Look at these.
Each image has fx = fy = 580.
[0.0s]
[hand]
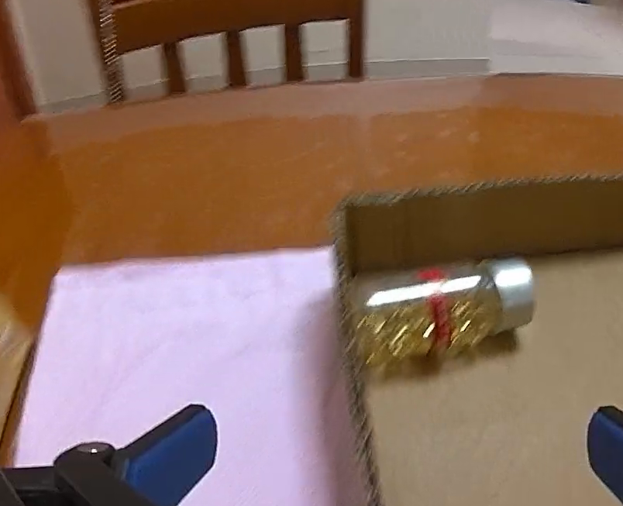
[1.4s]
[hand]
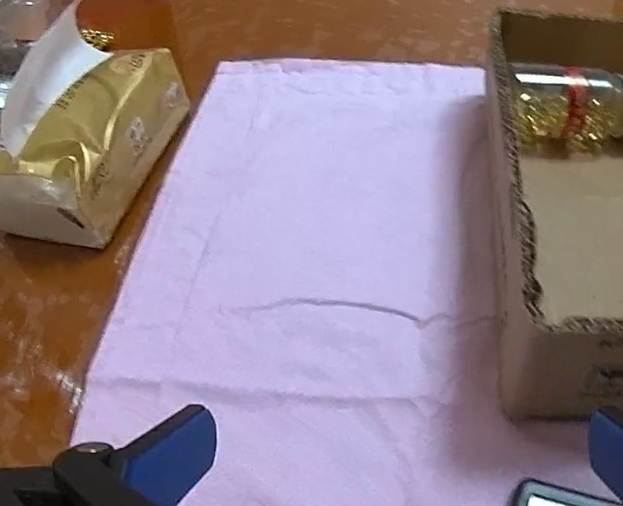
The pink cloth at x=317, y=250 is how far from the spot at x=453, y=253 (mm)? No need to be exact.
72mm
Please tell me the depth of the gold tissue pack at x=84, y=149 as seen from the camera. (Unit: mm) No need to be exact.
307mm
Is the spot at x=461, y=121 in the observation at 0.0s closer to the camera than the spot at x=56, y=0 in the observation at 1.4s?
No
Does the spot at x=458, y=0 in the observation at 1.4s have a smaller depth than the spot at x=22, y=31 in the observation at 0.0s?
Yes
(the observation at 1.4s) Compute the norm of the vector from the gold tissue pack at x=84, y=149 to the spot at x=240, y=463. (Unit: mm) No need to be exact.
191mm
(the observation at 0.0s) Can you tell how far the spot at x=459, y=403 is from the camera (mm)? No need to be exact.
284mm
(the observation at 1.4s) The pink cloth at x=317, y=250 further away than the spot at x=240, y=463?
Yes
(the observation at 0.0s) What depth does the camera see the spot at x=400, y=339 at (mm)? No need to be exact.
288mm
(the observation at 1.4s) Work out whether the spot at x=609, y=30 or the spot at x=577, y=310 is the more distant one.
The spot at x=609, y=30
